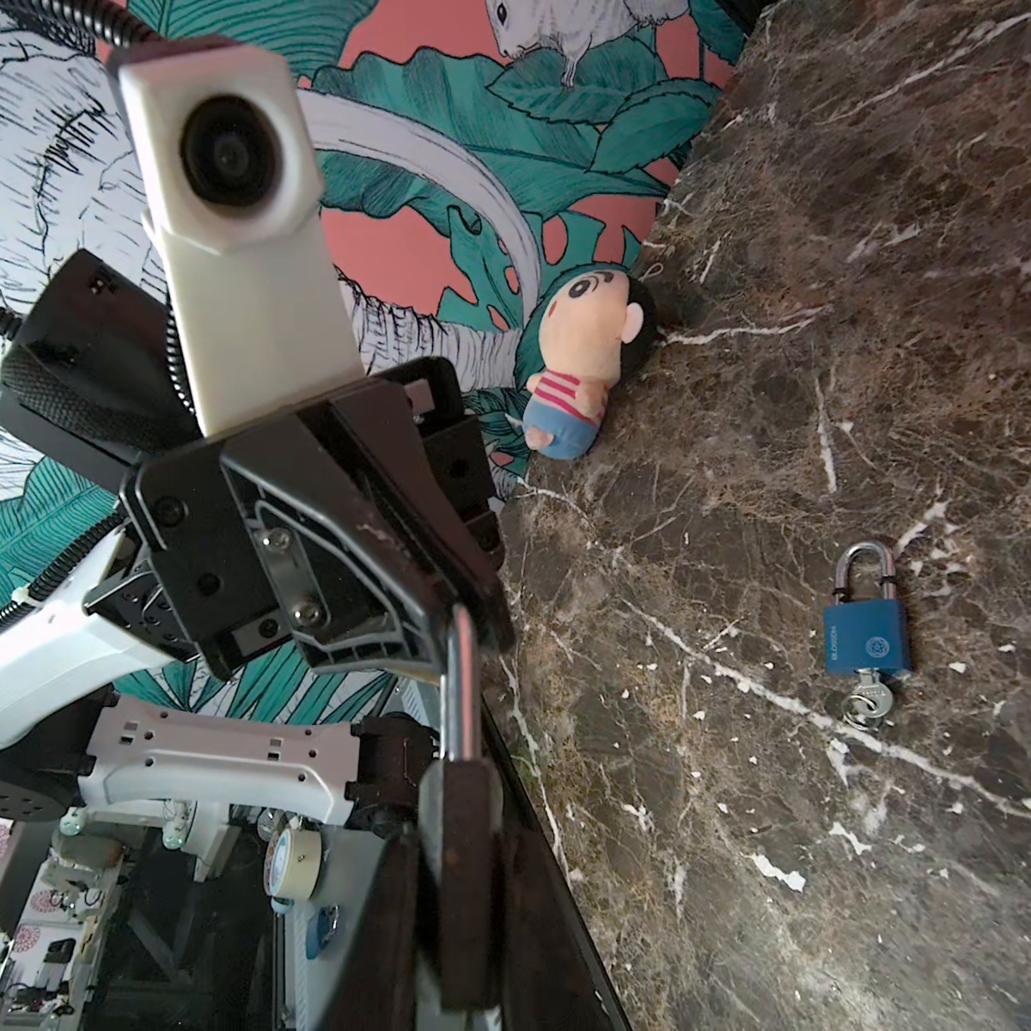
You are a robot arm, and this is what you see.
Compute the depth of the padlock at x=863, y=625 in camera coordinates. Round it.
I'd say 31 centimeters.
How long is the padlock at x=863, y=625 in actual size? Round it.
It measures roughly 7 centimeters.
